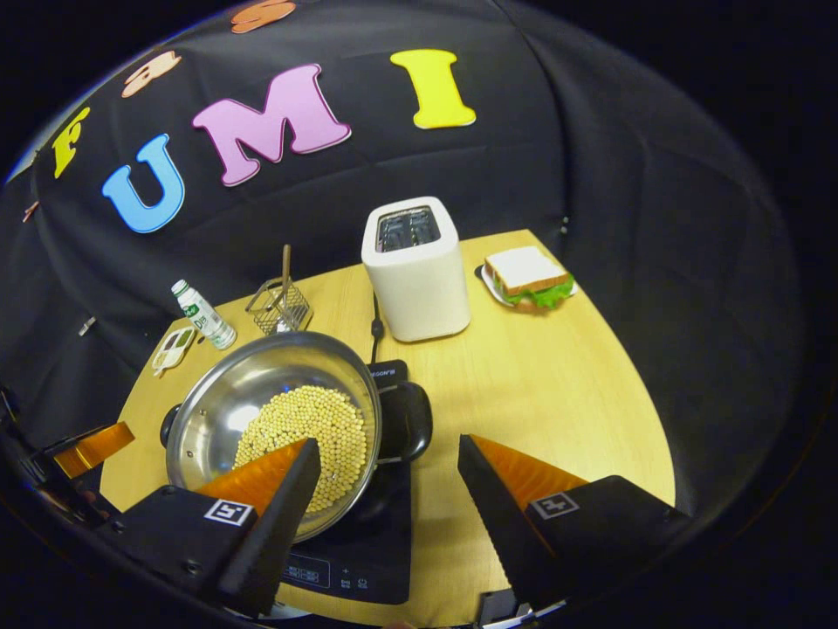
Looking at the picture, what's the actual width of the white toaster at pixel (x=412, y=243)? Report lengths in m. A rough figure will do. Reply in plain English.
0.12 meters or so.
